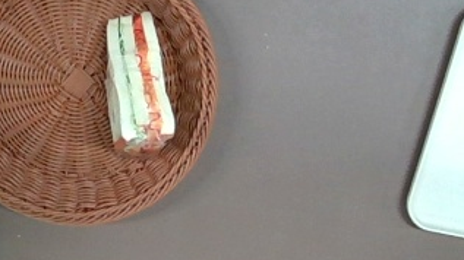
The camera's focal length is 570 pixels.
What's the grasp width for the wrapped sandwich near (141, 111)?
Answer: 5.5 cm
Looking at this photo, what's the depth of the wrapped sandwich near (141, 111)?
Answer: 51.9 cm
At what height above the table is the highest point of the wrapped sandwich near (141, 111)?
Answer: 12.8 cm
